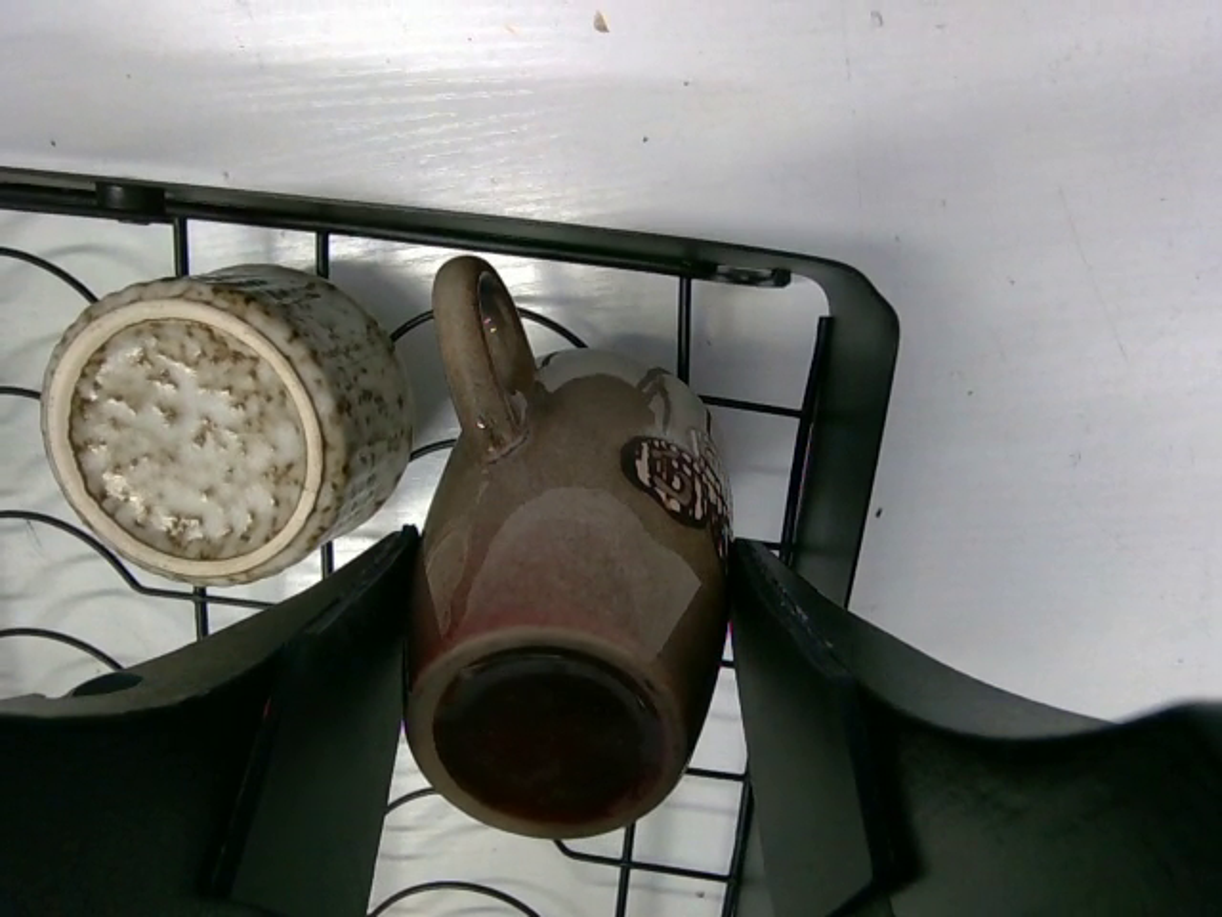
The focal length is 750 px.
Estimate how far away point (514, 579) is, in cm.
11.1
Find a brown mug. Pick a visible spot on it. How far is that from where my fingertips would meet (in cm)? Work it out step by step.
Where the fingertips would meet: pixel (578, 552), depth ≈ 14.9 cm
Brown mug: pixel (564, 631), depth ≈ 10.5 cm
Forward = object depth - fingertip depth = 10.5 - 14.9 = -4.4 cm
Right of the fingertips ≈ 0.0 cm
Down from the fingertips ≈ 0.6 cm
Distance = √(forward² + right² + down²) = √((-4.4)² + 0.0² + 0.6²) = 4.4 cm
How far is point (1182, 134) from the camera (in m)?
0.186
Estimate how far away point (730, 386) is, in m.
0.209
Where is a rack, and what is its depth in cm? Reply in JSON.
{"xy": [854, 430], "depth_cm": 16.2}
